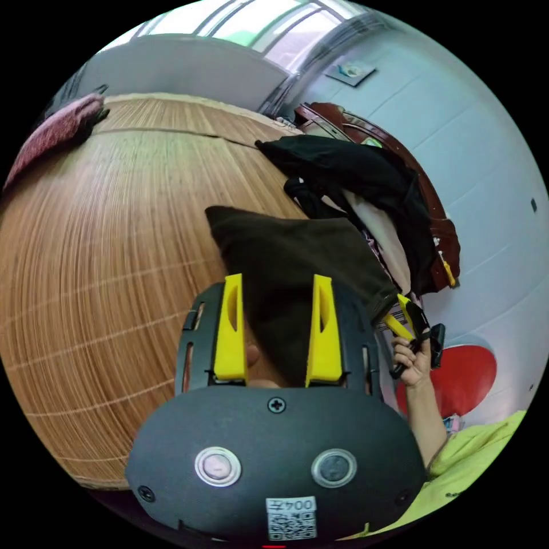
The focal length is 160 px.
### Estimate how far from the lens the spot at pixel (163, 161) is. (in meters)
From where the picture was taken, the spot at pixel (163, 161) is about 0.235 meters away.

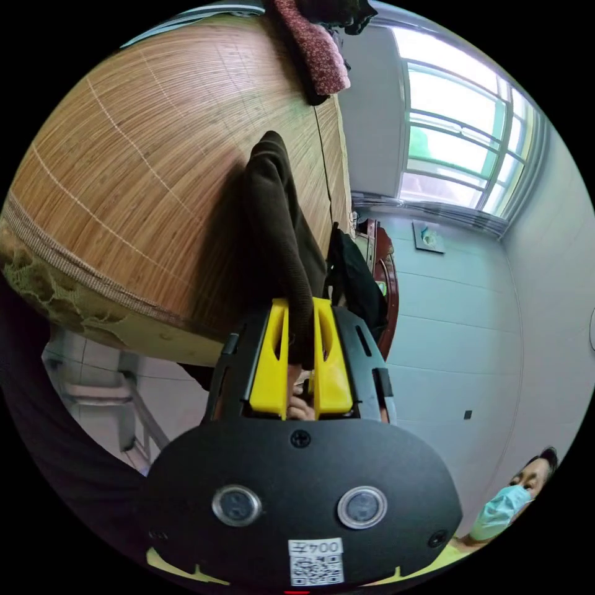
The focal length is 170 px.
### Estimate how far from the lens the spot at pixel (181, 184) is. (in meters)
From where the picture was taken, the spot at pixel (181, 184) is about 0.125 meters away.

